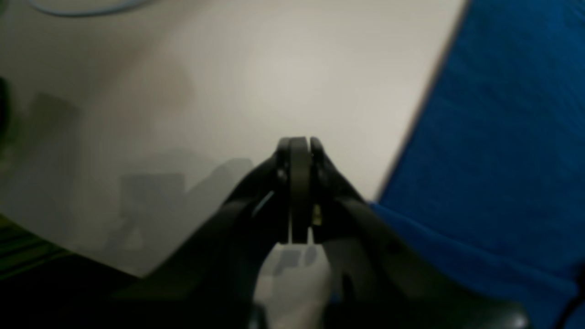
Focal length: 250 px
Could you estimate how far pixel column 266, row 157 is from the camera in centimetres? Just the number. Answer: 20.0
What's the distance to pixel column 12, row 61 from the camera position in centimetres? Just the number. Answer: 20.9
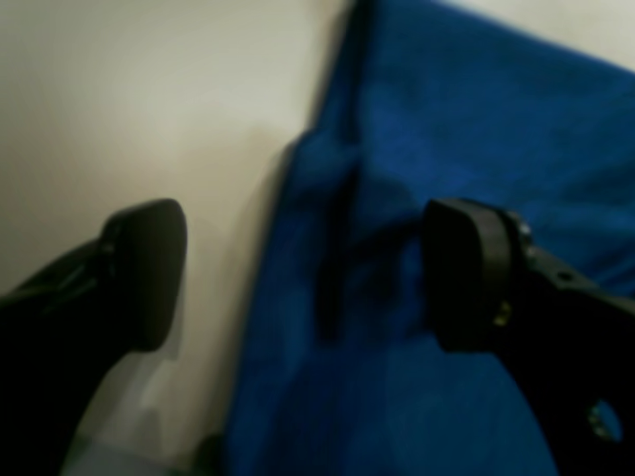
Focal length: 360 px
Could you estimate how far pixel column 182, row 165 is from the camera in centimetres? Just the number. Answer: 12.2
What's the distance to pixel column 233, row 396 from the camera position in centimetres? Just the number. Answer: 12.1
